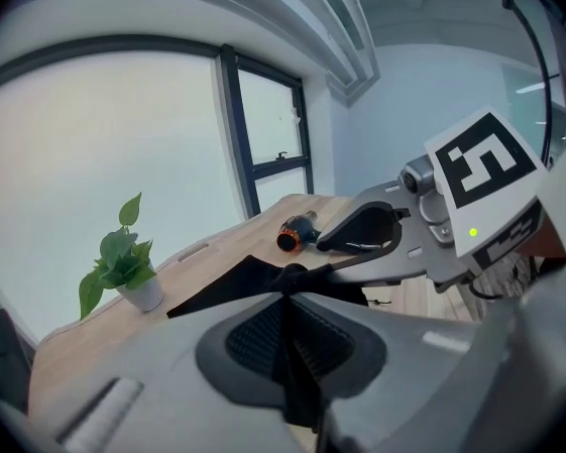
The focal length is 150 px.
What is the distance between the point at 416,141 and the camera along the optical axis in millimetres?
1404

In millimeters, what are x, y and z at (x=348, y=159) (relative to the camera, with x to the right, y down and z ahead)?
(890, -895, 1851)

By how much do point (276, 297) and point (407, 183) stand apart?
13.5 cm

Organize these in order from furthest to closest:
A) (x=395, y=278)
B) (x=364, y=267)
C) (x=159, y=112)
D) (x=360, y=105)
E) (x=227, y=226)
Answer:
(x=360, y=105), (x=227, y=226), (x=159, y=112), (x=364, y=267), (x=395, y=278)

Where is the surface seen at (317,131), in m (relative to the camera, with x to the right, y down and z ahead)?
(0.348, -0.954, 1.351)

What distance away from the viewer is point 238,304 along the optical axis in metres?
0.088

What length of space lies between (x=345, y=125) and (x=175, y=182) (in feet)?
6.566

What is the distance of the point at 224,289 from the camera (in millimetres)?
309

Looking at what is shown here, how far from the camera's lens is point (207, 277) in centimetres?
36.4

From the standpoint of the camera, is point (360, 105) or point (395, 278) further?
point (360, 105)

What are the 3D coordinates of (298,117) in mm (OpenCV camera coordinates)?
(154, -1093, 1311)

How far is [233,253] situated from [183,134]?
2.328 ft

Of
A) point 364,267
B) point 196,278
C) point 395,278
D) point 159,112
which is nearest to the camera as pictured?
point 395,278

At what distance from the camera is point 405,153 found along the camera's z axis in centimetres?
155.9

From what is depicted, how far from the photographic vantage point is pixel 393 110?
1.380 metres

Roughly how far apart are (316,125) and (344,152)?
558mm

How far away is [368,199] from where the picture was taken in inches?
5.88

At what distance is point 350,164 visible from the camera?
195.0 centimetres

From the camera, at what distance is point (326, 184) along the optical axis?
1572 millimetres

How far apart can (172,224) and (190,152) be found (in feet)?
1.322

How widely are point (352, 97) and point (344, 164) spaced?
1.032 m

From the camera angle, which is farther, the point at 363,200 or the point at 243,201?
the point at 243,201

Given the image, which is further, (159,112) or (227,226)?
(227,226)
